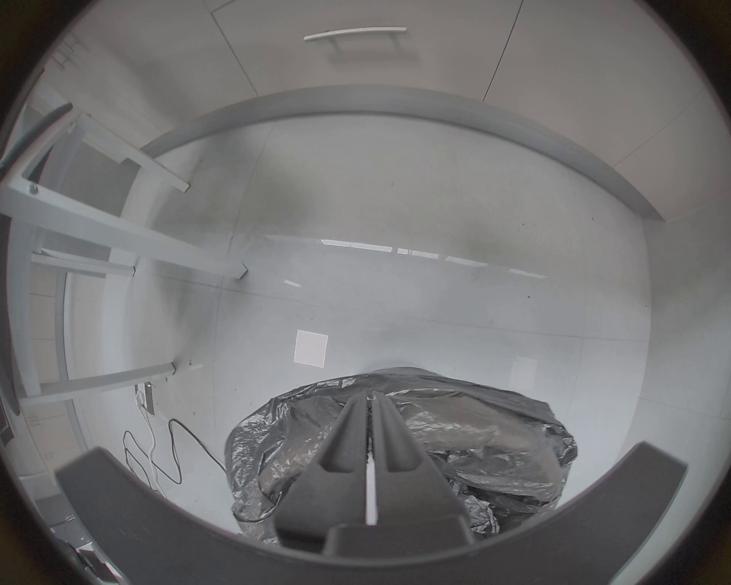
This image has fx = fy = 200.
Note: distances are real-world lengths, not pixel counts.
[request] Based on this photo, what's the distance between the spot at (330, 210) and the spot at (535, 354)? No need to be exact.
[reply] Close to 0.49 metres.
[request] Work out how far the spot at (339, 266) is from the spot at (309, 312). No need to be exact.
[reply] I get 0.10 metres.
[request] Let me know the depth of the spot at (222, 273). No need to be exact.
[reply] Roughly 0.30 metres.
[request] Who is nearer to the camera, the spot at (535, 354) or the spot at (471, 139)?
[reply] It's the spot at (535, 354).
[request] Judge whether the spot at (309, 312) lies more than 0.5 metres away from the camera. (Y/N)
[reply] N
